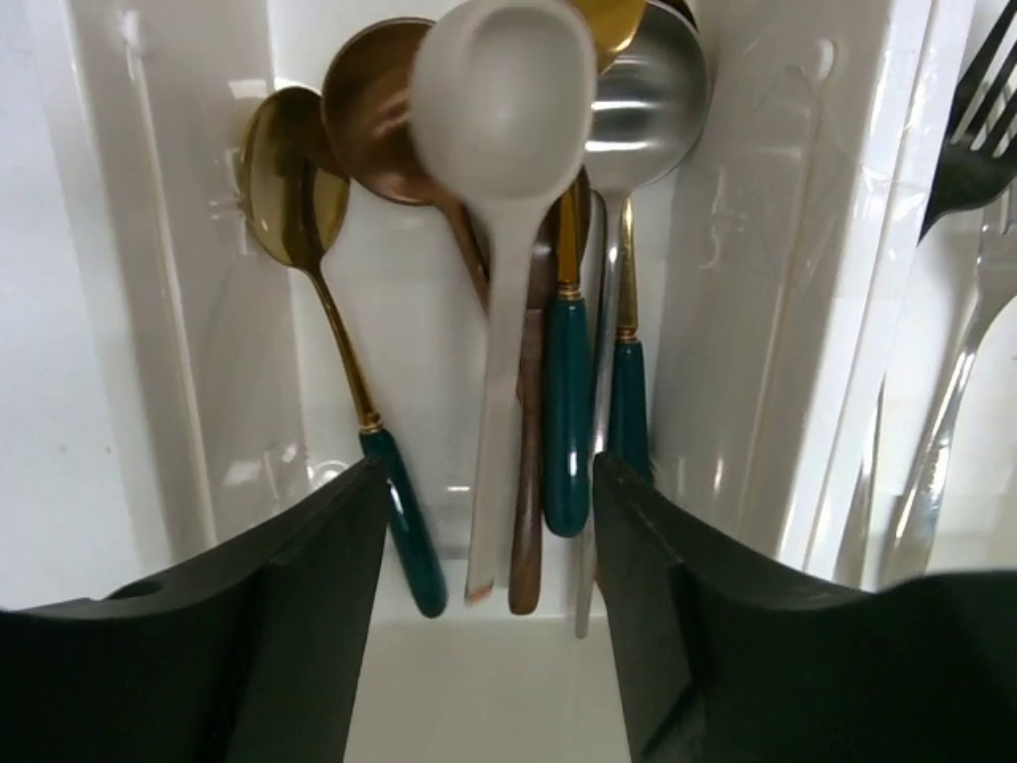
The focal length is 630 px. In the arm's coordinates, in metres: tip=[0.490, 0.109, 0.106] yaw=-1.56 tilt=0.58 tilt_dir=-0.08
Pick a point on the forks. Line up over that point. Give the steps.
Forks: at (970, 153)
Going straight down, the gripper lands at: (485, 392)
Gap right in the picture ≈ 0.144 m
Gap up in the picture ≈ 0.071 m
Picture right, in the arm's axes = (cos(yaw), sin(yaw)) = (cos(-1.56), sin(-1.56)) = (0.011, -1.000)
Picture up, in the arm's axes = (-sin(yaw), cos(yaw)) = (1.000, 0.011)
Move = gap right * picture right + gap up * picture up = 0.144 * (0.011, -1.000) + 0.071 * (1.000, 0.011) = (0.073, -0.143) m
Target = tip + move = (0.490, 0.109) + (0.073, -0.143) = (0.563, -0.034) m
Length of the move = sqrt(0.073^2 + (-0.143)^2) = 0.161 m
Lined up before the move (within 0.02 m)? 0.161 >= 0.02, so no
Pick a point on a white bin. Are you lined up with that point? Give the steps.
White bin: at (747, 223)
Going straight down, the gripper lands at: (485, 392)
Gap right in the picture ≈ 0.065 m
Gap up in the picture ≈ 0.054 m
Picture right, in the arm's axes = (cos(yaw), sin(yaw)) = (cos(-1.56), sin(-1.56)) = (0.011, -1.000)
Picture up, in the arm's axes = (-sin(yaw), cos(yaw)) = (1.000, 0.011)
Move = gap right * picture right + gap up * picture up = 0.065 * (0.011, -1.000) + 0.054 * (1.000, 0.011) = (0.055, -0.064) m
Target = tip + move = (0.490, 0.109) + (0.055, -0.064) = (0.545, 0.045) m
Length of the move = sqrt(0.055^2 + (-0.064)^2) = 0.084 m
Lined up (within 0.02 m)? 0.084 >= 0.02, so no
